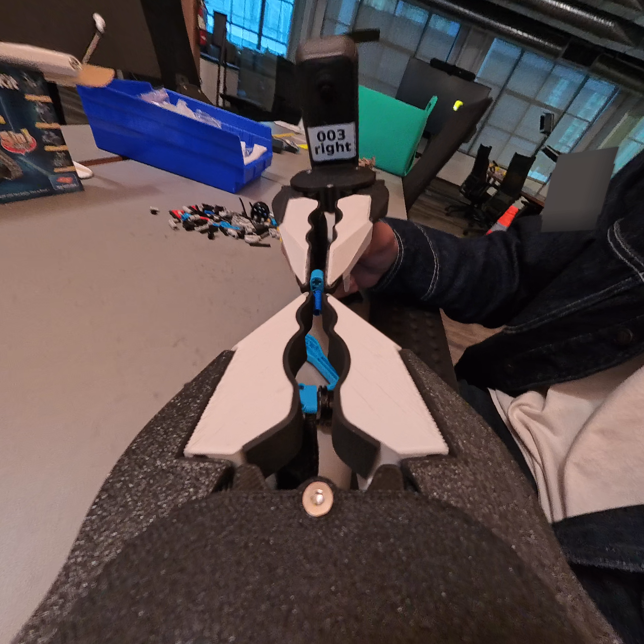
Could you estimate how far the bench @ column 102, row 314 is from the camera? 0.240 m.
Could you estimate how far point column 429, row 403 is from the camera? 0.076 m.
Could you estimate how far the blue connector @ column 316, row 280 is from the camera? 0.155 m.
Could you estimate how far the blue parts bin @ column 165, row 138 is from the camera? 0.483 m.
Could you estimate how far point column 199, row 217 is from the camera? 0.410 m.
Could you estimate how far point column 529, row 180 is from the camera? 4.745 m.
